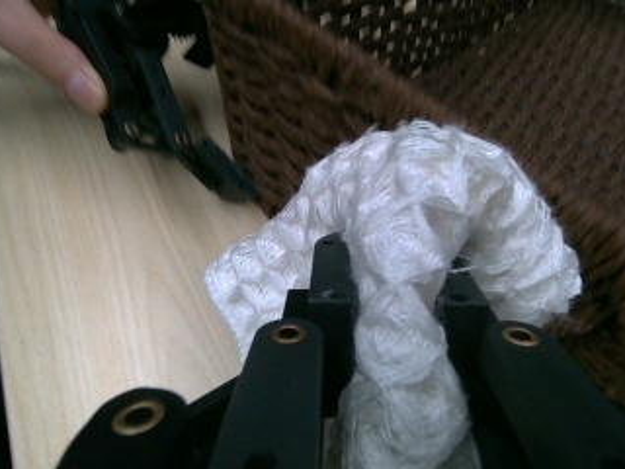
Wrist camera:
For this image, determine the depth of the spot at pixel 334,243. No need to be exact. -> 10 centimeters
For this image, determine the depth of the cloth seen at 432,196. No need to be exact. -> 8 centimeters
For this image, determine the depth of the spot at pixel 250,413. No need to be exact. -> 5 centimeters
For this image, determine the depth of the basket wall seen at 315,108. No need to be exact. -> 14 centimeters
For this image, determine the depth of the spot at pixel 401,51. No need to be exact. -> 26 centimeters
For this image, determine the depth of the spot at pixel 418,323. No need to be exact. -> 7 centimeters
